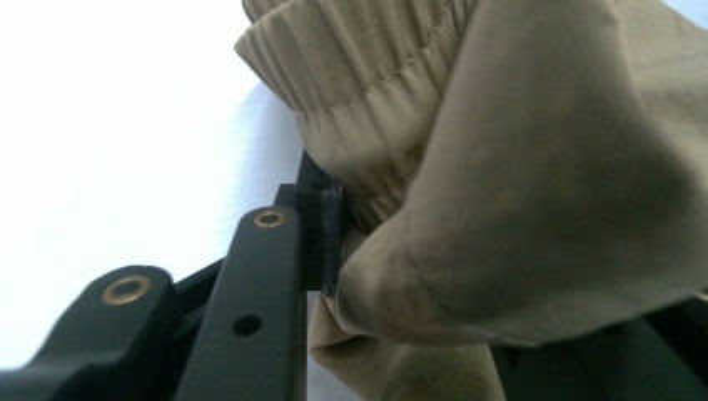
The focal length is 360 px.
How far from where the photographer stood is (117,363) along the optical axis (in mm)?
50

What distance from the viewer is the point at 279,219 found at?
3.23 inches

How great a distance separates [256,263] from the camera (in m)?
0.07

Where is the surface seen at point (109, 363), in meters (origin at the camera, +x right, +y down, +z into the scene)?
(-0.033, 0.022, 0.049)

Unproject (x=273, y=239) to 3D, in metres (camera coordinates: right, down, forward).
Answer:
(-0.016, 0.008, 0.075)

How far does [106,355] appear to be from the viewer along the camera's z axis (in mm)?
50

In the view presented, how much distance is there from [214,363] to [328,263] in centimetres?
4.8

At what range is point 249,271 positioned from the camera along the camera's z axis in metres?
0.07

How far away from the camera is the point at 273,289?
0.203ft

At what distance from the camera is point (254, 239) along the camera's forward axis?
0.244 ft

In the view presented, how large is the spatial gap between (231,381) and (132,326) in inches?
0.80

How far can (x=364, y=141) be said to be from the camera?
9.2 cm

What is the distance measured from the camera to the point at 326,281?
9.4 centimetres

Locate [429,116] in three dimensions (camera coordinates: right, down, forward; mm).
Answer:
(20, -21, 92)
